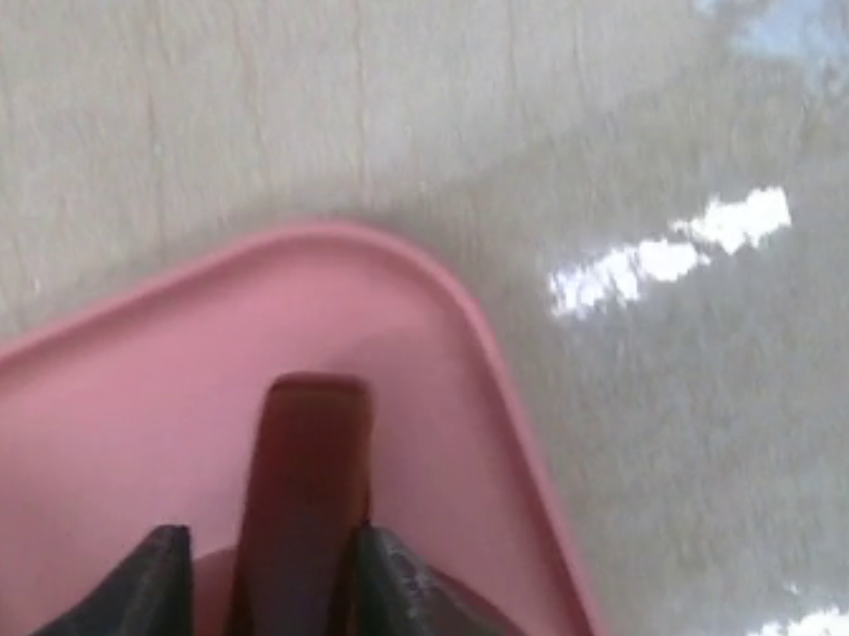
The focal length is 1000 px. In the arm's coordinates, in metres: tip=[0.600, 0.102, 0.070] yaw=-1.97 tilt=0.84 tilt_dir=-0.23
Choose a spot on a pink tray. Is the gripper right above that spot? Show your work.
Pink tray: pixel (24, 465)
Spot straight below the gripper: (273, 548)
Offset right in the image ~ -0.060 m
Offset up in the image ~ 0.007 m
Image right, in the arm's axes = (cos(yaw), sin(yaw)) = (cos(-1.97), sin(-1.97)) = (-0.389, -0.921)
Image up, in the arm's axes = (-sin(yaw), cos(yaw)) = (0.921, -0.389)
Move = offset right * image right + offset up * image up = -0.060 * (-0.389, -0.921) + 0.007 * (0.921, -0.389) = (0.030, 0.053) m
New position = tip + move = (0.600, 0.102) + (0.030, 0.053) = (0.630, 0.155) m
Length of the move = sqrt(0.030**2 + 0.053**2) = 0.061 m
Lined up (within 0.02 m)? 0.061 >= 0.02, so no
